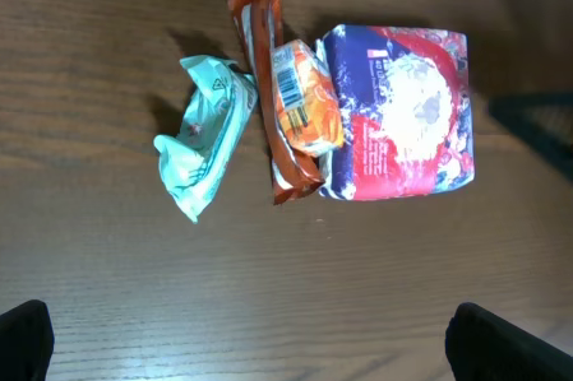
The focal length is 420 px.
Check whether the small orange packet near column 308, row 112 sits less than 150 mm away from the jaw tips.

No

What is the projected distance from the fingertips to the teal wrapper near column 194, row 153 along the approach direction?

187 mm

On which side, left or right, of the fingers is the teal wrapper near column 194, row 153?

Left

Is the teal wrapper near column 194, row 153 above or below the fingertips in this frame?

Above

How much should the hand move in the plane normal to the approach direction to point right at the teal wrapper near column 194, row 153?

Left 35 mm; down 34 mm

